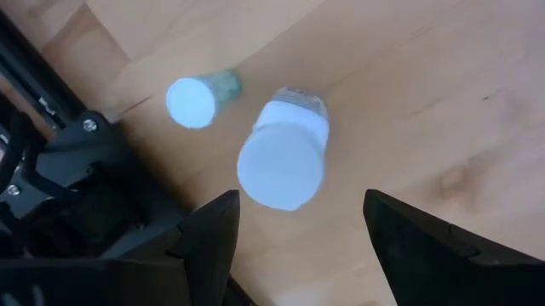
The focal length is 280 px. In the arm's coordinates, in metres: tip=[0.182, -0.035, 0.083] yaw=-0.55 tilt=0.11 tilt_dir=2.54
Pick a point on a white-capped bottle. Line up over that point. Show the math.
White-capped bottle: pixel (281, 161)
Where the gripper would land: (301, 184)
Offset right in the picture ≈ -0.009 m
Offset up in the picture ≈ 0.011 m
Picture right, in the arm's axes = (cos(yaw), sin(yaw)) = (cos(-0.55), sin(-0.55)) = (0.853, -0.523)
Picture up, in the arm's axes = (-sin(yaw), cos(yaw)) = (0.523, 0.853)
Move = offset right · picture right + offset up · picture up = -0.009 · (0.853, -0.523) + 0.011 · (0.523, 0.853) = (-0.002, 0.014) m
Target = tip + move = (0.182, -0.035) + (-0.002, 0.014) = (0.180, -0.021) m
Length of the move = √((-0.002)² + 0.014²) = 0.014 m
Lined up already (within 0.02 m)? 0.014 < 0.02, so yes
